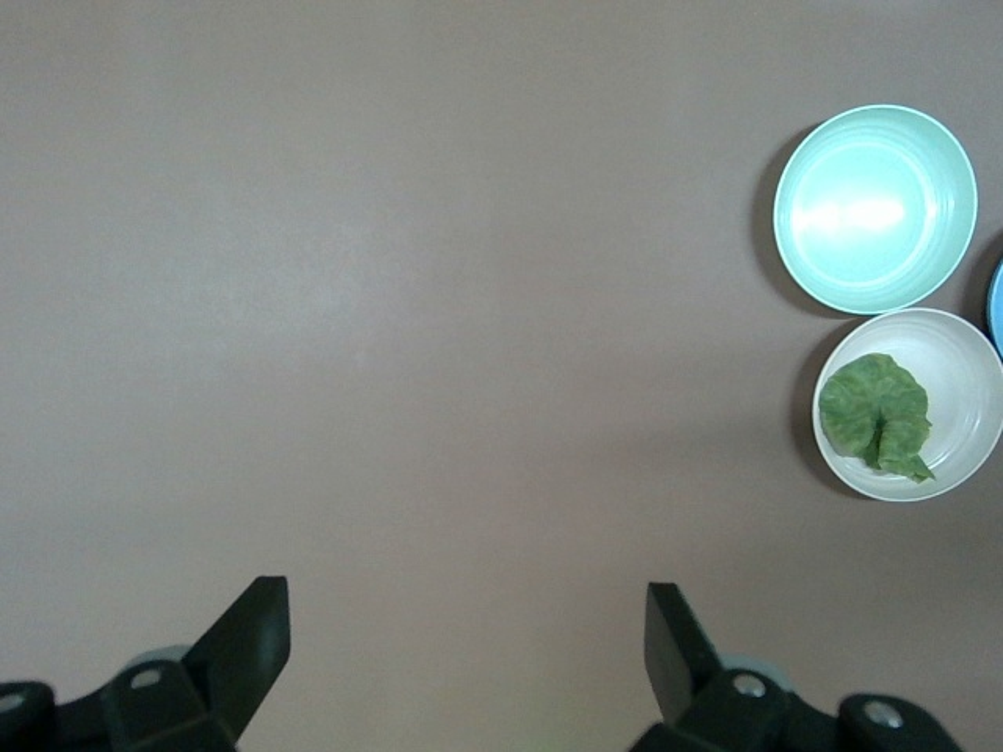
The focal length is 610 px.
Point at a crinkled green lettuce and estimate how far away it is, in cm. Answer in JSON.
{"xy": [872, 403], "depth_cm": 61.1}
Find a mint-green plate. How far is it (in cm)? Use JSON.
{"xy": [875, 207], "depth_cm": 60.2}
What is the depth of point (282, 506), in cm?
64.0
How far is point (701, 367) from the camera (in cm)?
62.5
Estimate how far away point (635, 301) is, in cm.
61.7
